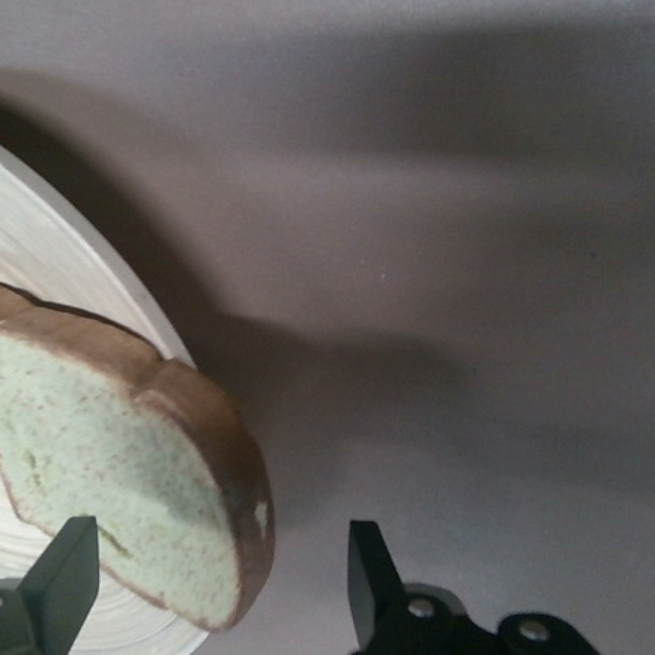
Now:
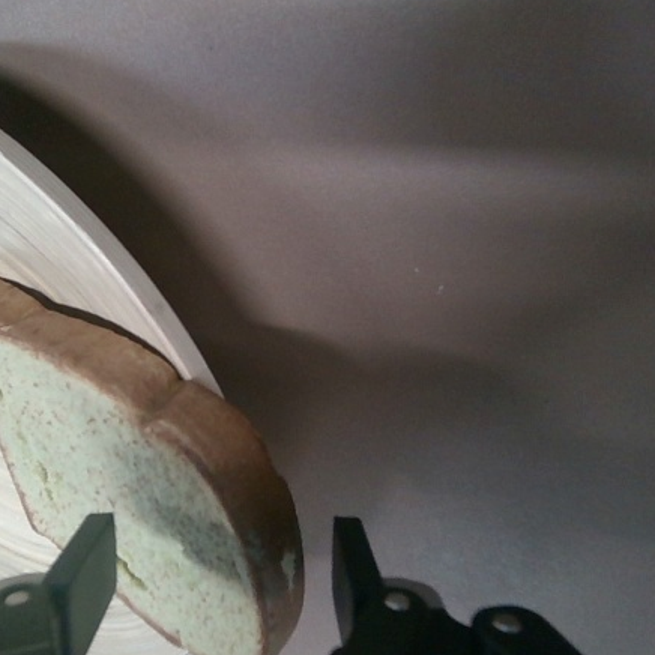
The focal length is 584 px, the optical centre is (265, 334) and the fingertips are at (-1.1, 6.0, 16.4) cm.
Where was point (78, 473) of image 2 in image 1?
[68, 453]
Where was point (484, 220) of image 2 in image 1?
[415, 217]
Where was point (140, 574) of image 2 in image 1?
[126, 543]
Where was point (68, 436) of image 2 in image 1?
[59, 418]
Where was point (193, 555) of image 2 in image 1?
[176, 513]
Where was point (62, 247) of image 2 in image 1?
[53, 247]
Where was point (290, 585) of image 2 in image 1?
[263, 533]
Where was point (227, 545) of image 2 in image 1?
[208, 497]
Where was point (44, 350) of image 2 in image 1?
[39, 339]
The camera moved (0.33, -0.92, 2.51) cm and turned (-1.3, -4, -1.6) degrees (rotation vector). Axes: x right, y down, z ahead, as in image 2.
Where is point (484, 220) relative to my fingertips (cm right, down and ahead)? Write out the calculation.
Match in image 1: (415, 217)
Lens distortion: small
Corrected for the turn = (415, 217) rotated by (1.3, 4, 1.6) degrees = (464, 205)
Shift in x = 464 - 484 = -20 px
Pixels from centre = 464 - 265 = 199 px
Depth = (focal length * move right - pixels from centre * move ahead) / shift = (584 * 0.33 - 199 * 2.51) / (-20) = (192.72 - 499.49) / (-20) = -306.77 / (-20) = 15.3 cm
Right of the camera = (x - centre x) * depth / focal length = (484 - 265) * 15.3 / 584 = 5.7 cm
Down from the camera = (y - centre y) * depth / focal length = (220 - 334) * 15.3 / 584 = -3.0 cm
From the fingertips = (right, down, depth) - fingertips = (5.7, -3.0, 15.3) - (-1.1, 6.0, 16.4) = (6.8, -9.0, -1.1) cm
Is that point where the fingertips would close? no
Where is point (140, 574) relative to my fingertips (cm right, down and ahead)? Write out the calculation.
Match in image 1: (126, 543)
Lens distortion: small
Corrected for the turn = (126, 543) rotated by (1.3, 4, 1.6) degrees = (164, 522)
Shift in y = 522 - 574 = -52 px
Pixels from centre = 522 - 334 = 188 px
Depth = (focal length * move down - pixels from centre * move ahead) / shift = (584 * (-0.92) - 188 * 2.51) / (-52) = (-537.28 - 471.88) / (-52) = -1009.16 / (-52) = 19.4 cm
Right of the camera = (x - centre x) * depth / focal length = (140 - 265) * 19.4 / 584 = -4.2 cm
Down from the camera = (y - centre y) * depth / focal length = (574 - 334) * 19.4 / 584 = 8.0 cm
From the fingertips = (right, down, depth) - fingertips = (-4.2, 8.0, 19.4) - (-1.1, 6.0, 16.4) = (-3.1, 2.0, 3.0) cm
Is that point where the fingertips would close? no
